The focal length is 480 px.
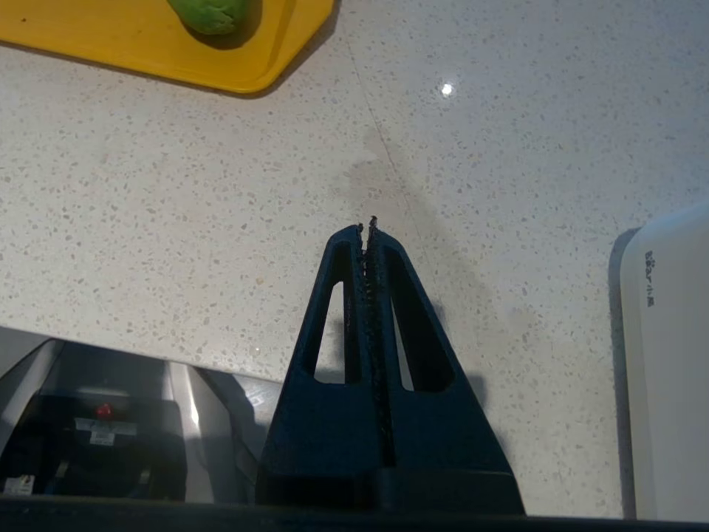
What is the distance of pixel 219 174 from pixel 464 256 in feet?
0.593

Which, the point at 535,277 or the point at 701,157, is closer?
the point at 535,277

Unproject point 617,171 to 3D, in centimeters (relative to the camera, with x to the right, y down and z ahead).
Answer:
(19.7, -7.1, 37.5)

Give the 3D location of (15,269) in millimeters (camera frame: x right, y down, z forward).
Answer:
(-222, 2, 293)

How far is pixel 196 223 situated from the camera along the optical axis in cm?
31.9

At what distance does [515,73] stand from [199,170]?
0.836 feet

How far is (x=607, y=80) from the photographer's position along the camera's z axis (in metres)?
0.394

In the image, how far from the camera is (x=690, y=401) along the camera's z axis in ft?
0.876

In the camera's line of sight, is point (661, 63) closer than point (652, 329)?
No

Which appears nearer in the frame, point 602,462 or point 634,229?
point 602,462

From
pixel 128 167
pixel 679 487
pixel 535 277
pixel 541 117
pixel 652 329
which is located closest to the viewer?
pixel 679 487

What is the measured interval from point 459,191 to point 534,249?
0.067m

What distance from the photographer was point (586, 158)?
374mm

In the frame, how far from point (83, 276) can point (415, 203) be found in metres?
0.232

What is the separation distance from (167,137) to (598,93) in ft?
1.092

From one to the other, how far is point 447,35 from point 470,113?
0.069 metres

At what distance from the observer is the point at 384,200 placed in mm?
343

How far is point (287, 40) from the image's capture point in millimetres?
342

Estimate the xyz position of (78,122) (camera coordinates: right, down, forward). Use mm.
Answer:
(-195, -102, 321)

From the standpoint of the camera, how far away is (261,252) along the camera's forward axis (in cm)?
32.1

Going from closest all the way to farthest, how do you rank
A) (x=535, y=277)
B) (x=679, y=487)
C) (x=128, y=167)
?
(x=679, y=487) < (x=128, y=167) < (x=535, y=277)

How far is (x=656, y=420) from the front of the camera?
286 mm

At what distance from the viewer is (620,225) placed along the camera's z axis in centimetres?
36.5
